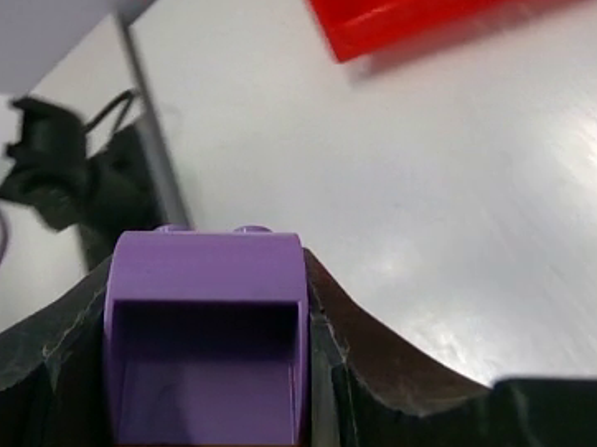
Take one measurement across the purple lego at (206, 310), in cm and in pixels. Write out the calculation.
Physical size ~ 3.5 cm
Opposite edges: (206, 235), (206, 446)
Size in pixels = 446 - 235 = 211 px
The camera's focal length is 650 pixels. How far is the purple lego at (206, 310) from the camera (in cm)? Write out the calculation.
Distance from the camera = focal length * physical size / size in pixels = 650 * 3.5 / 211 = 10.8 cm
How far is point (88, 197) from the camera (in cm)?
55.1
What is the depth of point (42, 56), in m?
0.810
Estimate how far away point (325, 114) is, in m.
0.518
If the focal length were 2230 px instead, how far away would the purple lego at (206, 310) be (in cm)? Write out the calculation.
Distance from the camera = focal length * physical size / size in pixels = 2230 * 3.5 / 211 = 37.0 cm
